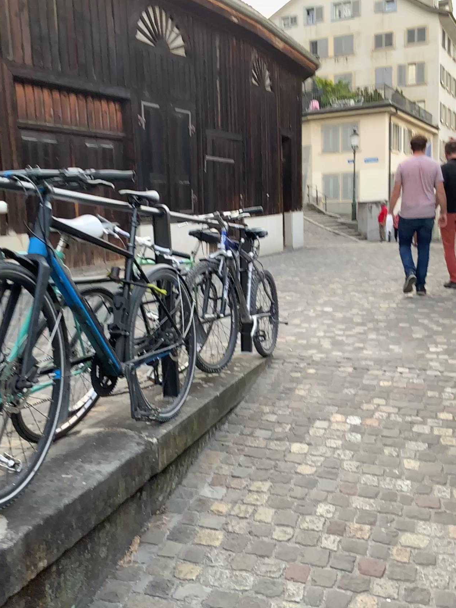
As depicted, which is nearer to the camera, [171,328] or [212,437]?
[171,328]

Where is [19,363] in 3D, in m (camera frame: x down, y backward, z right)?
(0.17, -1.71, -0.61)

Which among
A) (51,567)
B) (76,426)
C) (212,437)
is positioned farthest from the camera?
(212,437)

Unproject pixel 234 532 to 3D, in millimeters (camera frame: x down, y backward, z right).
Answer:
(918, -2342, 25)

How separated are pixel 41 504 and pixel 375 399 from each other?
2321mm

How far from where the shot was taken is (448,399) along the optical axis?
350cm

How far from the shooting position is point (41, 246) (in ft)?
5.87

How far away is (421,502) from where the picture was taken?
2472 mm

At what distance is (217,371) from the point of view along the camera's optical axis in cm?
345

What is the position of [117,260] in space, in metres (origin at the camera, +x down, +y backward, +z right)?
(-0.18, -2.39, -0.45)

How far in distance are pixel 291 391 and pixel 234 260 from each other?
976mm

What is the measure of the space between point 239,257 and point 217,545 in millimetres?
2188

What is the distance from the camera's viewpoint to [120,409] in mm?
2729

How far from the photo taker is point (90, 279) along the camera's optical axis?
2.35m

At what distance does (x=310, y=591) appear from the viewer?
1.99 m

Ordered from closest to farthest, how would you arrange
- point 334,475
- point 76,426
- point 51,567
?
point 51,567, point 76,426, point 334,475

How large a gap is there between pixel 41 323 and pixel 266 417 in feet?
6.15

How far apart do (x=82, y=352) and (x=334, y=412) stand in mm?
1792

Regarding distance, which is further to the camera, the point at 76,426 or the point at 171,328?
the point at 171,328

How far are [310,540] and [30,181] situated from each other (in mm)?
1662

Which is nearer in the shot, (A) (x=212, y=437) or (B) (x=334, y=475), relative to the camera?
(B) (x=334, y=475)

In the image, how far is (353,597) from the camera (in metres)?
1.96

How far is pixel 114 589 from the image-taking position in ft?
6.84
